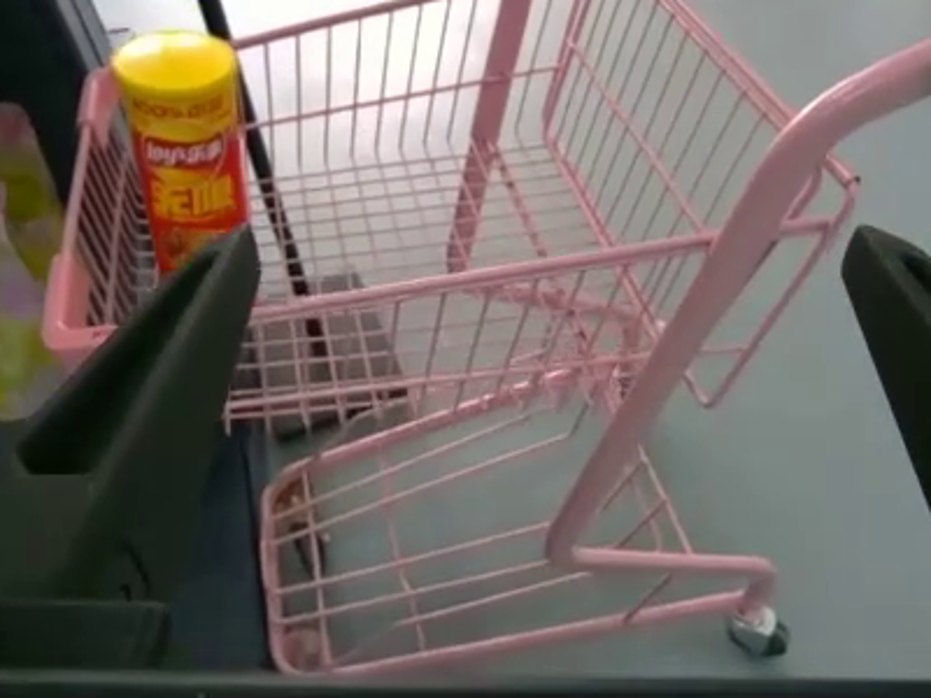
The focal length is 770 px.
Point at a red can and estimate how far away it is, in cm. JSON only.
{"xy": [185, 138], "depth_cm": 45.9}
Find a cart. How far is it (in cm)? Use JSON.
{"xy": [841, 117], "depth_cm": 38.2}
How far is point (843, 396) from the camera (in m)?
1.295
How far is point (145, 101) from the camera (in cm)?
43.8
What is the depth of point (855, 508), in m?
1.165
